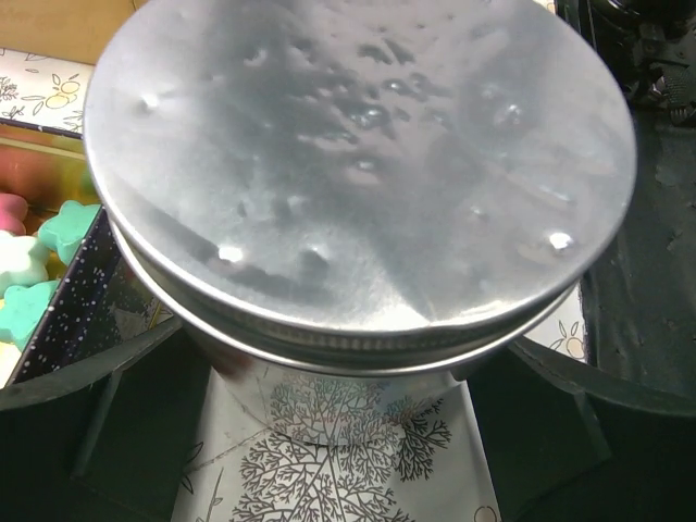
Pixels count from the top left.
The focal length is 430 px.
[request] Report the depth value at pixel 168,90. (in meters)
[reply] ~0.064 m
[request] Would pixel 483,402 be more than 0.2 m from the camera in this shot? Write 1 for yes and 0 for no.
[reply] 0
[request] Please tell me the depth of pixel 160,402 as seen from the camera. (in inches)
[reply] ~4.0 in
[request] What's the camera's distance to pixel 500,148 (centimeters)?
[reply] ~6.2 cm
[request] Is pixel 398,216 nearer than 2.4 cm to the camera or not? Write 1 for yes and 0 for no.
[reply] 0
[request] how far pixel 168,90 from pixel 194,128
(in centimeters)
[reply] ~0.9 cm
